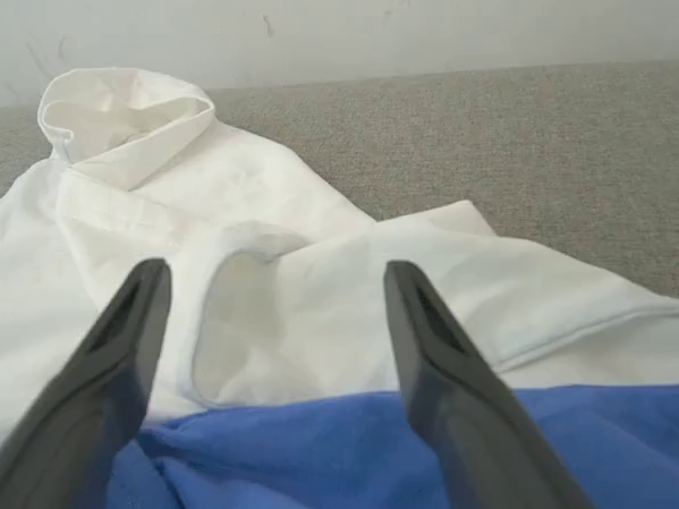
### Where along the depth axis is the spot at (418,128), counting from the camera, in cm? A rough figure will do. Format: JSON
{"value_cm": 30}

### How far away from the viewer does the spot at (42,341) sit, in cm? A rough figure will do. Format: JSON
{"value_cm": 20}

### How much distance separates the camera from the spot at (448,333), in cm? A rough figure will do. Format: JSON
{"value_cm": 9}

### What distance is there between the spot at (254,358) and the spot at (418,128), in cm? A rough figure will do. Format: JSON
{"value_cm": 17}

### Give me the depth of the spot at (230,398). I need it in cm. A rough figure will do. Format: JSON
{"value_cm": 17}

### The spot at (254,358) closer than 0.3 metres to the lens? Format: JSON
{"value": true}

